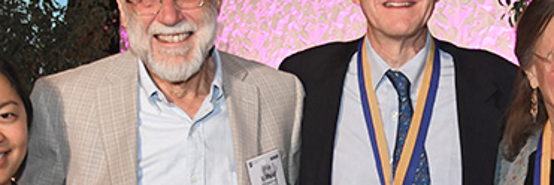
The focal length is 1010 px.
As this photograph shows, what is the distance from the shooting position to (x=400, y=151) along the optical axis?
2.57m

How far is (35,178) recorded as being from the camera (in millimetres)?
2559

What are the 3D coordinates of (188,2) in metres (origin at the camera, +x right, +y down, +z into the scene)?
(-0.22, -0.23, 2.63)

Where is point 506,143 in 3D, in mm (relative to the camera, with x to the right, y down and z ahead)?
(572, 128, 2483)

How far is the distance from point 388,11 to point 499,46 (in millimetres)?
3203

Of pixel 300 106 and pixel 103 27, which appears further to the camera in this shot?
pixel 103 27

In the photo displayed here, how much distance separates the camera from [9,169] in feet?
7.62

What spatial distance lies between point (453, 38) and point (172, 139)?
367cm

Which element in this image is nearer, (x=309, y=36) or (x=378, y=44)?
(x=378, y=44)

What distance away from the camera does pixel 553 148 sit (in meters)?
2.38

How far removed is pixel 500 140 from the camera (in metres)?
2.54

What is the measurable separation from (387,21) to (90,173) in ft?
2.74

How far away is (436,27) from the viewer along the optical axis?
6.06 metres

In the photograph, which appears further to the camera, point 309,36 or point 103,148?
point 309,36

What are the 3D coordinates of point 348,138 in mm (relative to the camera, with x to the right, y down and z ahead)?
(190, 120, 2681)

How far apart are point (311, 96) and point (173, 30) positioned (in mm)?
444

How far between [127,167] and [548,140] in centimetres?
101

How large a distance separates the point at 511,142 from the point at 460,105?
0.21m

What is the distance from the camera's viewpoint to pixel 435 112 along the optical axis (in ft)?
8.69

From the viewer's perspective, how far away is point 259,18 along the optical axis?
7477mm

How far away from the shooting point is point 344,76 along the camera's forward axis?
274 cm
